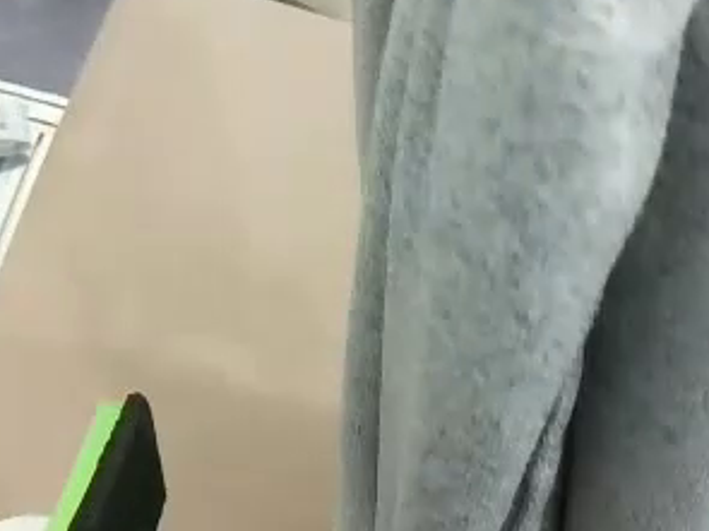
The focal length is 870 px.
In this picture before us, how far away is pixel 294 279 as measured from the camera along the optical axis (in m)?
0.637

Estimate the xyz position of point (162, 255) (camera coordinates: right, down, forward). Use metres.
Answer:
(-0.137, -0.005, 0.609)

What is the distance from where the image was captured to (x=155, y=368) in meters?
0.555

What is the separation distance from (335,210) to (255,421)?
0.674ft

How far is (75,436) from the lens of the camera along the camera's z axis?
0.507m

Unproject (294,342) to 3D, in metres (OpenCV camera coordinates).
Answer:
(-0.042, 0.054, 0.605)

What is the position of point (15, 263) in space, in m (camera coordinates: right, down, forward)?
(-0.231, 0.002, 0.564)

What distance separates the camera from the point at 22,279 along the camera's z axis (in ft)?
1.831

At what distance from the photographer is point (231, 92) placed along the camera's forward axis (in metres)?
0.733

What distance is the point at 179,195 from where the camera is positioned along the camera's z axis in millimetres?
648

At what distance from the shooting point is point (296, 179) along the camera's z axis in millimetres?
697

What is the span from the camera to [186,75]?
28.73 inches

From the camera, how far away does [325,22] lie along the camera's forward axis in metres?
0.836
